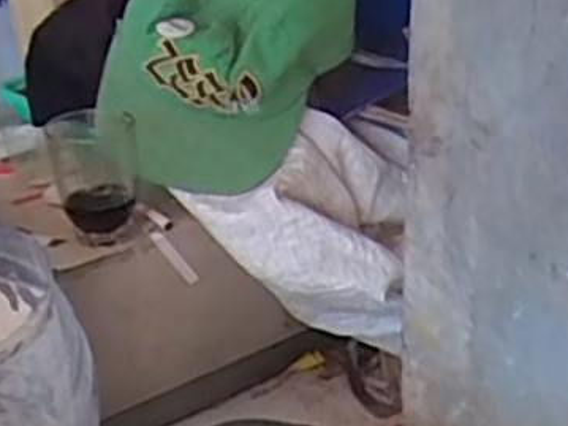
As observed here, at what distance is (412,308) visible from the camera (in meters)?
0.723

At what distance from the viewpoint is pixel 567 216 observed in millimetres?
564

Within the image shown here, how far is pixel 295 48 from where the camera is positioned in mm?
757

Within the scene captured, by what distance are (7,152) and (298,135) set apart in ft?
1.017

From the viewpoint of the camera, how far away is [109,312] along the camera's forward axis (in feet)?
2.469

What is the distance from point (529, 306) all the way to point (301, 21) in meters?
0.299

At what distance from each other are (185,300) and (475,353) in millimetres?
256

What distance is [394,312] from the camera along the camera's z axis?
0.755 m

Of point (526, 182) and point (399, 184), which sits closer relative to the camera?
point (526, 182)

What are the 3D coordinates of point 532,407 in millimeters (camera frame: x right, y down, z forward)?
(169, 132, 637)

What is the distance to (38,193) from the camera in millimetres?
844

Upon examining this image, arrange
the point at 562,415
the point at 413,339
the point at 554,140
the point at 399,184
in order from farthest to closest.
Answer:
the point at 399,184 → the point at 413,339 → the point at 562,415 → the point at 554,140

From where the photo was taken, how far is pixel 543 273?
594 mm

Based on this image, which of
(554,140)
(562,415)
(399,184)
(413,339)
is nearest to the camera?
(554,140)

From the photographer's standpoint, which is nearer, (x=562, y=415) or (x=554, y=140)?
(x=554, y=140)

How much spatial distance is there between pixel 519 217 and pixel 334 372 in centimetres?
36.9

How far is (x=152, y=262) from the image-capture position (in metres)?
0.758

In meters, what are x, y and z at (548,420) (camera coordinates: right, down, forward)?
(0.177, 0.138, 0.627)

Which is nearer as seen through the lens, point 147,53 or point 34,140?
point 147,53

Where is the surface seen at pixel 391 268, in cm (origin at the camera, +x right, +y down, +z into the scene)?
(8.7, 4.5, 75.2)

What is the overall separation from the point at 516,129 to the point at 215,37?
27.4 cm

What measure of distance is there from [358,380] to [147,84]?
35.3 centimetres

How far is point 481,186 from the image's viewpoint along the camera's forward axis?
2.027 ft
